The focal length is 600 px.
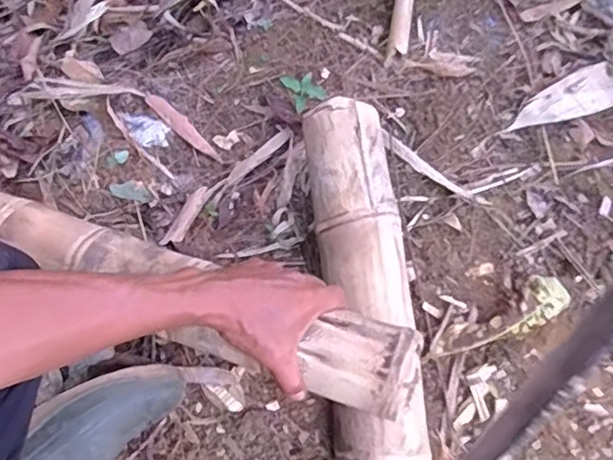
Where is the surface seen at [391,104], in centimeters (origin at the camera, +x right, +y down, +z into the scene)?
(10.6, -16.1, 78.6)

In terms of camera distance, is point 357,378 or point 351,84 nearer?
point 357,378

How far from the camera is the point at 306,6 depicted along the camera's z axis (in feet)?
2.876

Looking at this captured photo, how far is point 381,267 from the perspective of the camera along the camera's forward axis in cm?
59.6

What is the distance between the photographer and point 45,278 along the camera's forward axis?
0.371 m

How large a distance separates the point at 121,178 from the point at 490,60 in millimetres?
518

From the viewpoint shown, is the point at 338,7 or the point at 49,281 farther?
the point at 338,7

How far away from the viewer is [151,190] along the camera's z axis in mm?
694

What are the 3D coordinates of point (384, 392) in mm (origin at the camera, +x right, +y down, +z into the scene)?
(60, 129, 487)

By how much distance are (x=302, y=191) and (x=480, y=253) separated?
0.697 feet

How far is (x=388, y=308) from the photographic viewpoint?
23.10 inches

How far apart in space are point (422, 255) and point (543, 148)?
0.749ft

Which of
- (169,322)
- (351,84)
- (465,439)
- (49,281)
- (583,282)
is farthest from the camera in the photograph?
(351,84)

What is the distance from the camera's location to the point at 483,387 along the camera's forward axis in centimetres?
61.4

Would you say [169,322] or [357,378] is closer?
[169,322]

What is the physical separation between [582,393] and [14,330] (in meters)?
0.525

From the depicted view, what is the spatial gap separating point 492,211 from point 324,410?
0.300m

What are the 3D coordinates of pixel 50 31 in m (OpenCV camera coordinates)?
(-0.399, -0.310, 0.895)

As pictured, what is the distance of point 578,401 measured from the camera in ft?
2.004

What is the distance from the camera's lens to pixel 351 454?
0.553 m

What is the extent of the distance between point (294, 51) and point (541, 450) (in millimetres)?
561

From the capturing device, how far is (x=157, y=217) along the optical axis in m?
0.694

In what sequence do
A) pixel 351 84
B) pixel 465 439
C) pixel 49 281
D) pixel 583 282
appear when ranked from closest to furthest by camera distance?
pixel 49 281 → pixel 465 439 → pixel 583 282 → pixel 351 84
